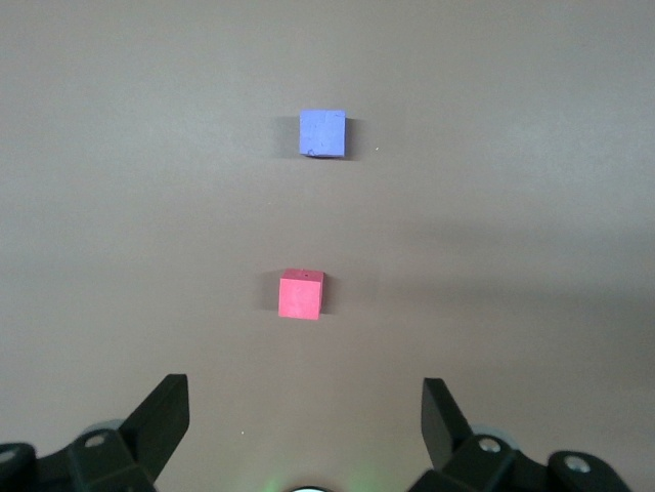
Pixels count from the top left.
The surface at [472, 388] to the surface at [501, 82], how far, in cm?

48.3 centimetres

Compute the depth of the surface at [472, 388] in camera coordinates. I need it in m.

0.660 metres

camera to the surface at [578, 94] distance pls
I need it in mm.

569 millimetres

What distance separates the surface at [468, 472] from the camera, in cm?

9.3 centimetres

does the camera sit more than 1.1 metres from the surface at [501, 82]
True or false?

False

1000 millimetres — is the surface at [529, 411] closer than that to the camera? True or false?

True

